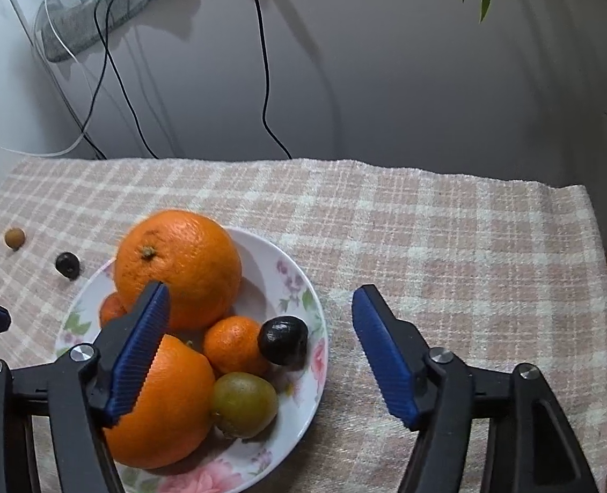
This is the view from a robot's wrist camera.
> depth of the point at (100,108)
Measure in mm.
494 mm
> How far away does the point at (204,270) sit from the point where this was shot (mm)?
160 mm
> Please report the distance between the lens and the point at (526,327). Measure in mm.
170 mm
